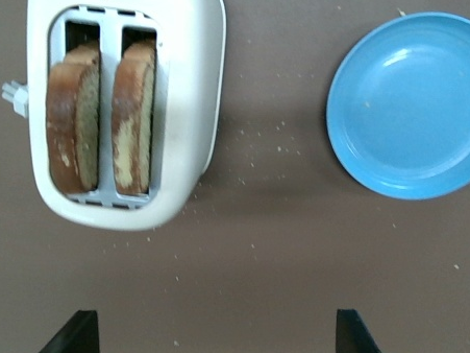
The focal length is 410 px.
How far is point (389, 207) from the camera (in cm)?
48.4
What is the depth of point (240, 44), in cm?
43.8
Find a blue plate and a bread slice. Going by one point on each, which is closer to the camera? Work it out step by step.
Blue plate: at (422, 106), depth ≈ 44.3 cm
Bread slice: at (134, 74), depth ≈ 25.6 cm
Depths: 25.6 < 44.3
Answer: bread slice
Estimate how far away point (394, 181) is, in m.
0.459
